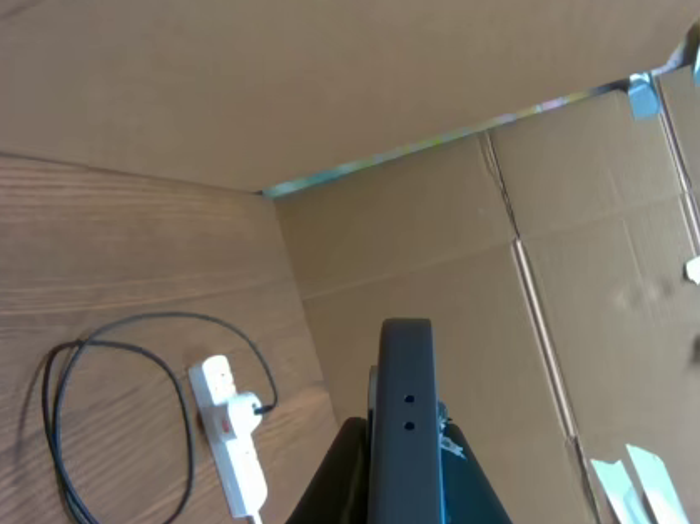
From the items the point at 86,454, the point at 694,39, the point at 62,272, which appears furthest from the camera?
the point at 694,39

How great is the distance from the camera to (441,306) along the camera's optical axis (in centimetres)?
101.5

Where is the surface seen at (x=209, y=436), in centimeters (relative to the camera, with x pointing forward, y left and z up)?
(71.6, 17.6, -22.2)

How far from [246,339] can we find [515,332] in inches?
18.78

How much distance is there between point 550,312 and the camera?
3.137 feet

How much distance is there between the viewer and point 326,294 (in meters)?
1.086

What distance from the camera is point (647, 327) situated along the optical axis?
910 mm

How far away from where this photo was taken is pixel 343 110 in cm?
68.2

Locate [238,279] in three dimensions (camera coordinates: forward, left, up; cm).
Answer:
(90.1, 17.7, -2.8)

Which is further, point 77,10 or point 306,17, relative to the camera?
point 306,17

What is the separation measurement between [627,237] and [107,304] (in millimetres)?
811

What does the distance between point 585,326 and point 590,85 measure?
417 mm

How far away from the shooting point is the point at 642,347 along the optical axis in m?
0.914

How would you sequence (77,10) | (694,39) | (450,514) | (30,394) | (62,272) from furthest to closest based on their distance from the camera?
(694,39), (62,272), (30,394), (77,10), (450,514)

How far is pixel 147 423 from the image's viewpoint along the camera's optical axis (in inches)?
24.83

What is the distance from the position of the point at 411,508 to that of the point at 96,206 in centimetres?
66.4

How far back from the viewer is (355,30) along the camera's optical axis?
48.5 cm

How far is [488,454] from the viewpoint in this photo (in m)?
1.001

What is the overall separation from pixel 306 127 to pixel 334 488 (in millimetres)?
687

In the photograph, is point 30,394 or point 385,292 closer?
point 30,394

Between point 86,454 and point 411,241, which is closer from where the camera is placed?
point 86,454

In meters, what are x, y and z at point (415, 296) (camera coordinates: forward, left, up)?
(1.030, -0.126, -0.065)

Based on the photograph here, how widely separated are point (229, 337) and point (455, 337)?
0.416m
